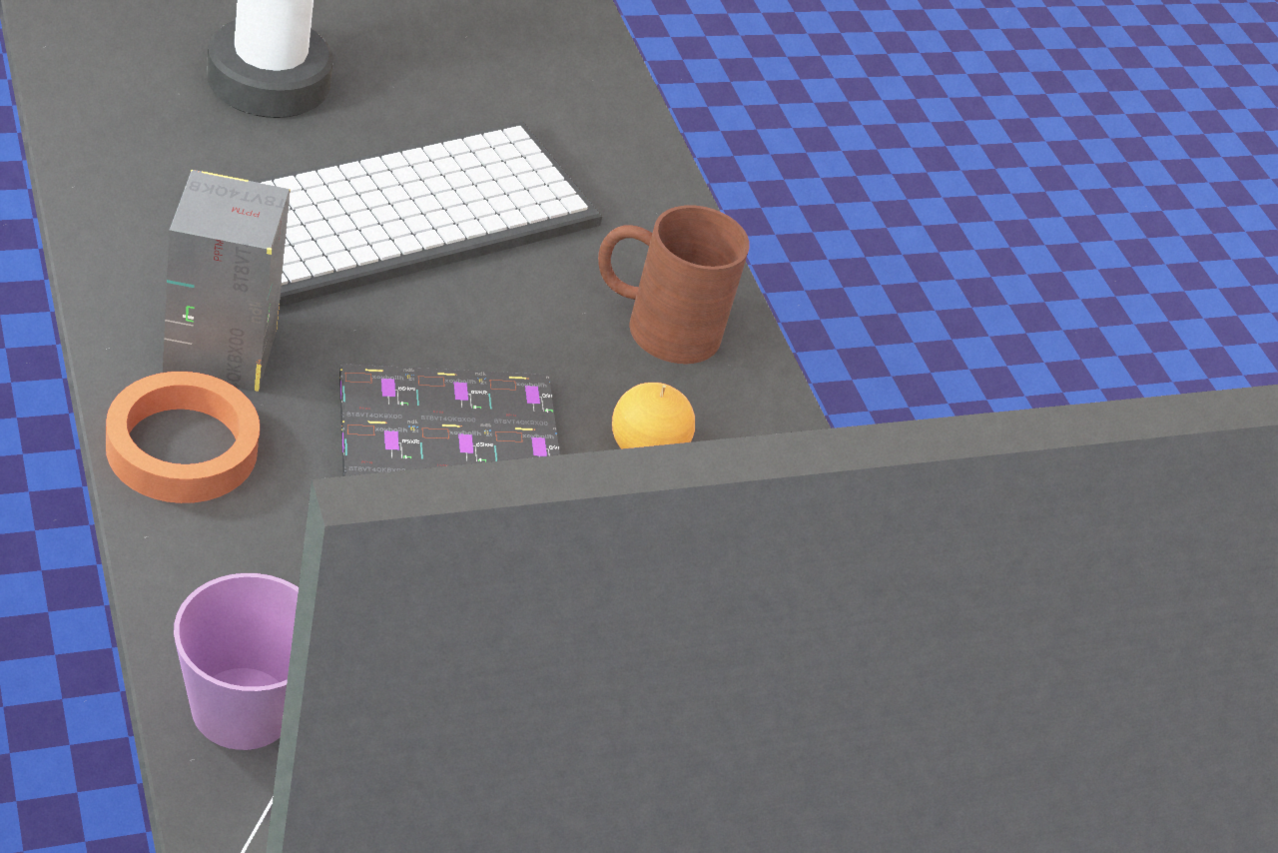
Prompt: am i right that the mug @ (679, 289) is further from camera than the cup @ (237, 651)
Response: yes

Prompt: the spot at pixel (407, 374) further than 2.6 m from cam
Response: no

Prompt: What is the true 3D distance from the spot at pixel (407, 374) to the cup @ (237, 651)? Roughly is fine. Answer in a sentence.
Response: I get 0.3 m.

Prompt: Distance of the keyboard @ (423, 209) from the lens? Roughly is fine. Tell me briefly.
Response: Somewhere near 1.6 m.

Prompt: Tell me the distance from the camera to the spot at pixel (544, 214). Roughly is fine. Answer in a sentence.
Response: The depth is 1.7 m.

Prompt: If you measured from the camera, would the spot at pixel (482, 206) or the spot at pixel (882, 323) be closer? Answer in a sentence.
Response: It looks like the spot at pixel (482, 206) is nearer.

